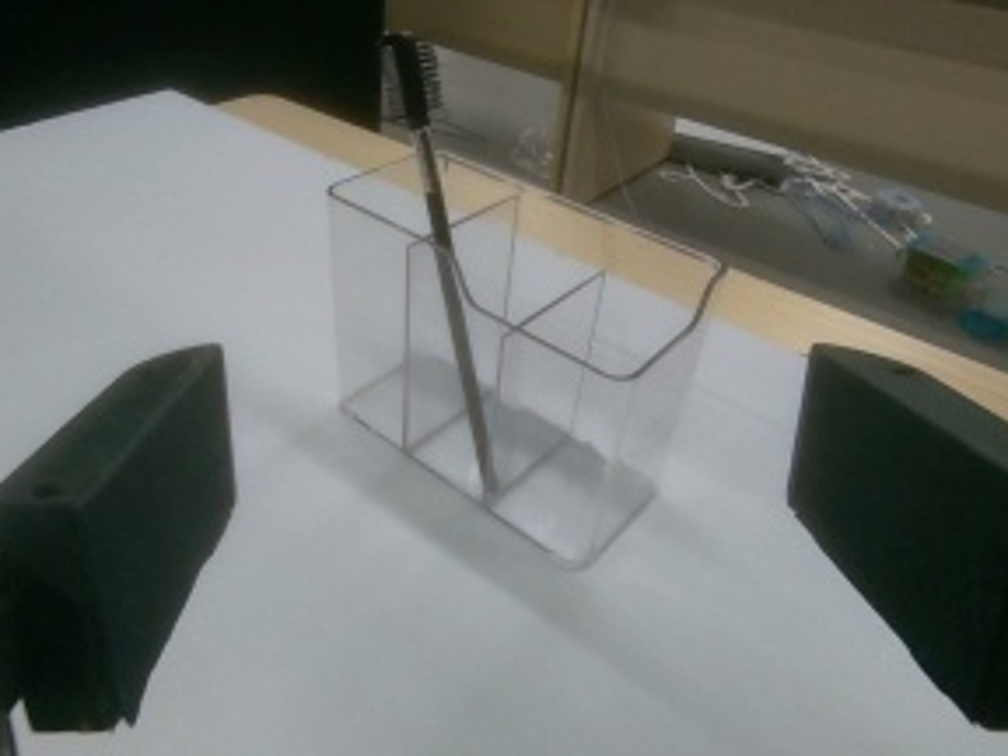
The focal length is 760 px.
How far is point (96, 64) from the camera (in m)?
1.069
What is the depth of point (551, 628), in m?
0.249
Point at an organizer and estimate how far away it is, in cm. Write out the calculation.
Location: (586, 292)
Edges: (332, 292), (678, 426)
Size in the image = √((678 − 332)² + (426 − 292)²) = 371 px
Real size ≈ 13.5 cm
Depth = focal length × real size ÷ size in the image = 760 × 13.5 ÷ 371 = 27.7 cm
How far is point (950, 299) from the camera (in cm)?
172.5
